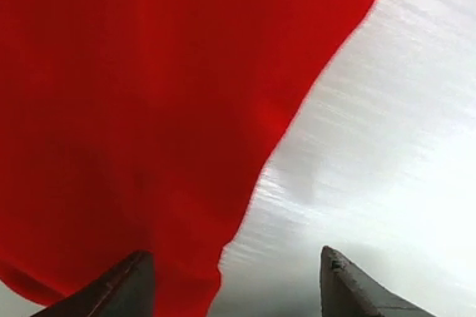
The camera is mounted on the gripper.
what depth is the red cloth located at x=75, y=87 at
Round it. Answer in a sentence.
Its depth is about 13 centimeters.
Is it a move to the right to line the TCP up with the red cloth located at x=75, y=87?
No.
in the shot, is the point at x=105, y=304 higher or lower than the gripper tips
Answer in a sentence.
In the shot, the point at x=105, y=304 appears lower than the gripper tips.
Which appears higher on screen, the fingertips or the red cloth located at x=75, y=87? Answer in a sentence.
In the picture, the red cloth located at x=75, y=87 appears higher than the fingertips.
